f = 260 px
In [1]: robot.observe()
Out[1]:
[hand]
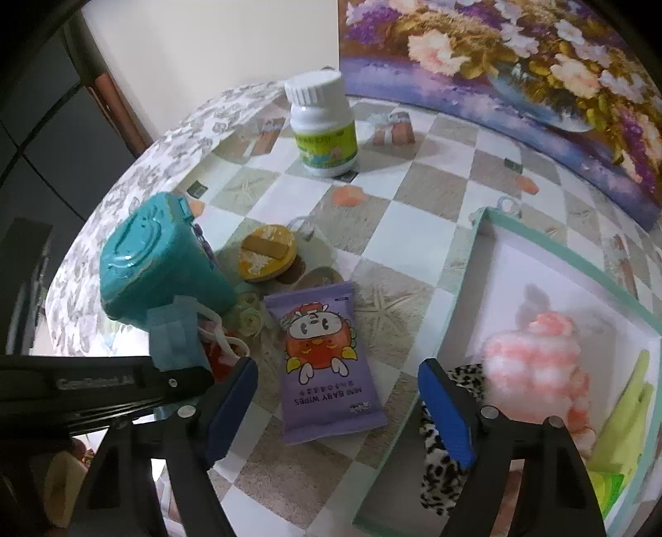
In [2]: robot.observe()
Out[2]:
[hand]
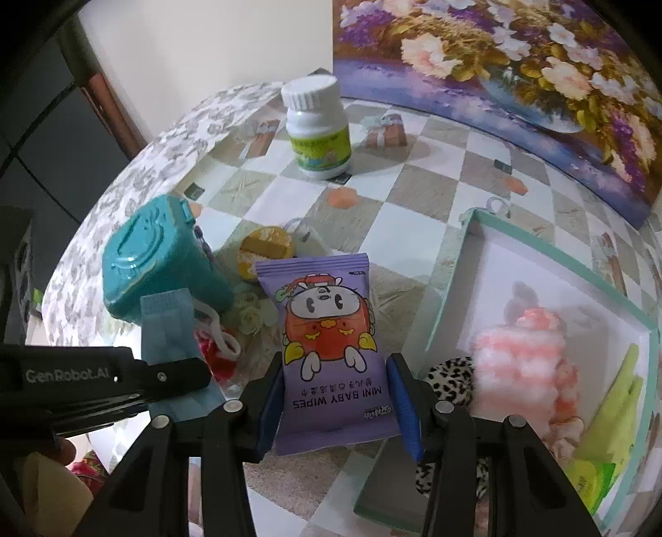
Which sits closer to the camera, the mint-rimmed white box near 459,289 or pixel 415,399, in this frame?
Should be pixel 415,399.
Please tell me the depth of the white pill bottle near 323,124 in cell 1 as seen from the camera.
Somewhere near 17.7 cm.
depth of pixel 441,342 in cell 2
Estimated at 16.2 cm.
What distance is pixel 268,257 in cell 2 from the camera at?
That's 19.0 cm.
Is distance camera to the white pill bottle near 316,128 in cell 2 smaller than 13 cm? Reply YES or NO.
NO
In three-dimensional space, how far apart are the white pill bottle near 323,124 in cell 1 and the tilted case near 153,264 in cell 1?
~16.5 cm
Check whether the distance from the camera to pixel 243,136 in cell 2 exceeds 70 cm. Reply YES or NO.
NO
